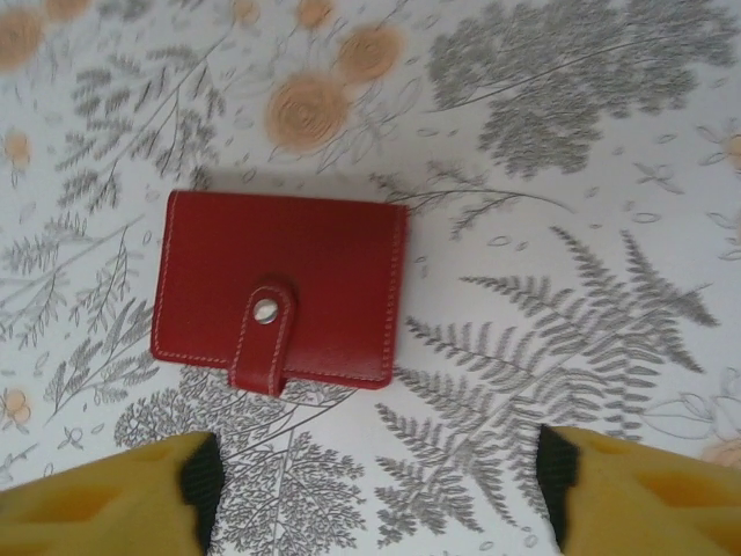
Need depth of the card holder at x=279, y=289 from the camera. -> Close to 180 millimeters.
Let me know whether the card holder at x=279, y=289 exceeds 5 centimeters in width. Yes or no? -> yes
